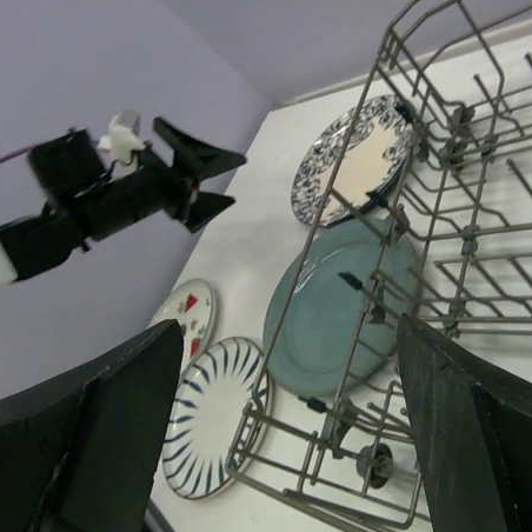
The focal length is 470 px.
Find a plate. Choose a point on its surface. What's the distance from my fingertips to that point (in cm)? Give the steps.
Where the fingertips would meet: at (289, 325), depth ≈ 14.9 cm
Plate: at (215, 384), depth ≈ 62.1 cm
Forward = object depth - fingertip depth = 62.1 - 14.9 = 47.2 cm
Right of the fingertips ≈ -11.5 cm
Down from the fingertips ≈ 14.1 cm
Straight-line distance = √(forward² + right² + down²) = √(47.2² + (-11.5)² + 14.1²) = 50.6 cm
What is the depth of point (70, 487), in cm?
7.8
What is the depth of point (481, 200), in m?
0.473
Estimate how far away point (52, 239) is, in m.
0.484
